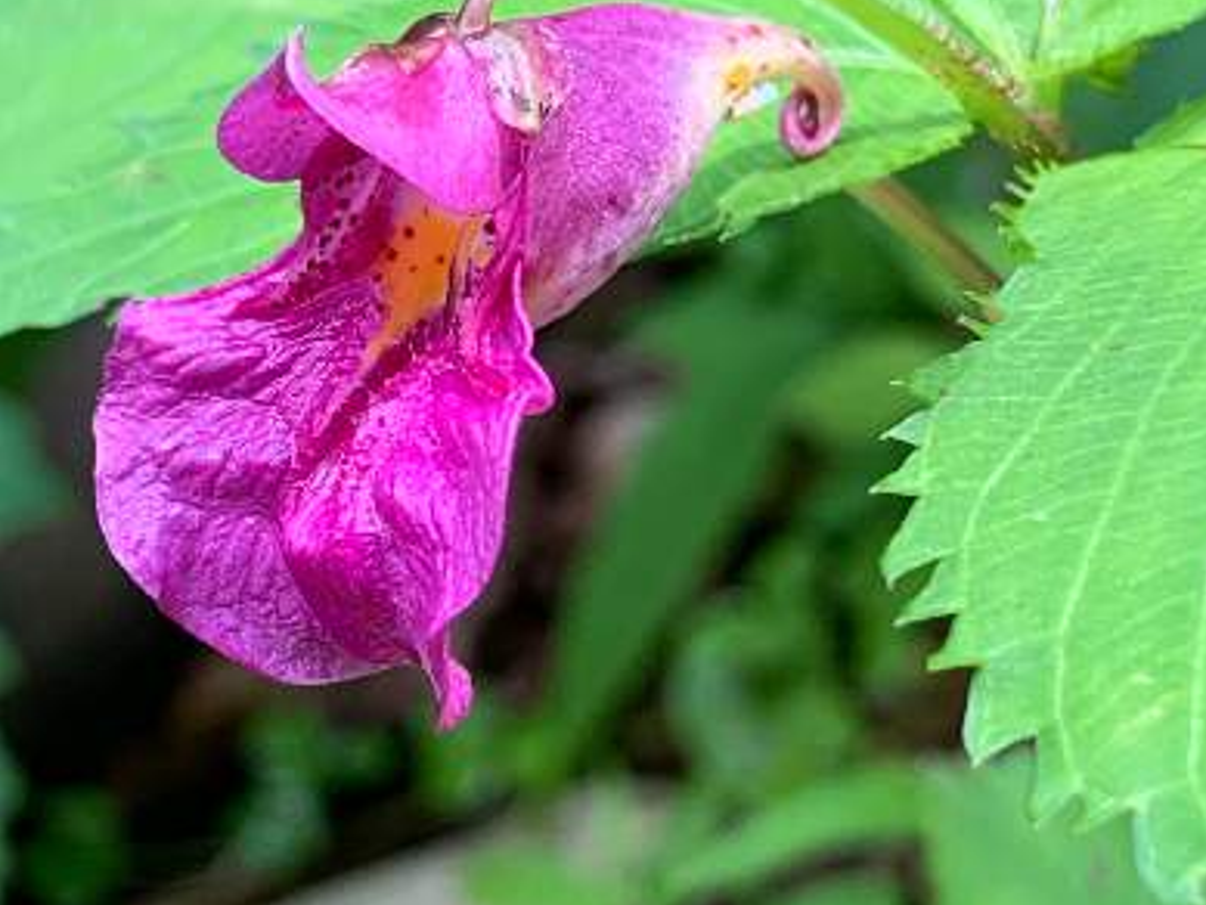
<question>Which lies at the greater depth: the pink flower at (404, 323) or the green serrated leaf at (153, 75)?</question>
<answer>the green serrated leaf</answer>
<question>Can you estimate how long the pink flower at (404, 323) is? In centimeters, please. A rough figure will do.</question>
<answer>4 centimetres</answer>
